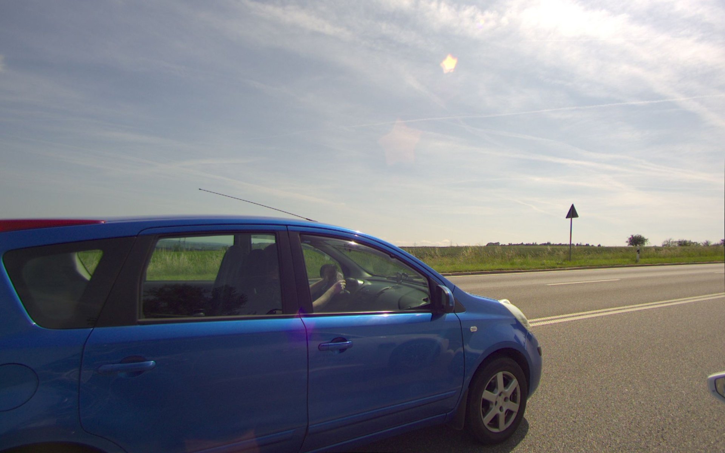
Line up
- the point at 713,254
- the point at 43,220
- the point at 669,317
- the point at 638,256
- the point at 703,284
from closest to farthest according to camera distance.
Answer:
the point at 43,220 < the point at 669,317 < the point at 703,284 < the point at 638,256 < the point at 713,254

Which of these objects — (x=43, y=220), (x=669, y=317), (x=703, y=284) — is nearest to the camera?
(x=43, y=220)

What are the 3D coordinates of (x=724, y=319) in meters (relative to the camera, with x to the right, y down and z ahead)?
(6.42, 1.55, 6.64)

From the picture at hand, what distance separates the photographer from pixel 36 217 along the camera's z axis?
6.63 feet

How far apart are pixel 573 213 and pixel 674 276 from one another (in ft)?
21.2

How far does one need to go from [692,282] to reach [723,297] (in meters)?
3.23

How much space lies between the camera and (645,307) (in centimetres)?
760

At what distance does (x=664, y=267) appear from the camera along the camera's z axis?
17512 millimetres

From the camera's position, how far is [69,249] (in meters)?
1.59

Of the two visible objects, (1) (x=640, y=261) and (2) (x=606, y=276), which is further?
(1) (x=640, y=261)

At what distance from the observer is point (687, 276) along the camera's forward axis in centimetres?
1359

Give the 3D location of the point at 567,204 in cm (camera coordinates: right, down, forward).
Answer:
(1085, -126, 1998)

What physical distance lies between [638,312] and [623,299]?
131 cm

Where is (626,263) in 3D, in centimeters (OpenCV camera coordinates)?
(1390, 174, 1978)

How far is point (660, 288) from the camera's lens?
417 inches

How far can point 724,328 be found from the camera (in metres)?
6.01

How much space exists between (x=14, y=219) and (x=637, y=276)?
1644 cm

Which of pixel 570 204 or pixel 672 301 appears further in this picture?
pixel 570 204

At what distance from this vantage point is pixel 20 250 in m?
1.52

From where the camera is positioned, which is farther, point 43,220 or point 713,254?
point 713,254

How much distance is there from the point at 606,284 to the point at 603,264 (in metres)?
9.19

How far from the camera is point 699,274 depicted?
48.5 ft

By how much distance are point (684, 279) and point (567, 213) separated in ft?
25.5
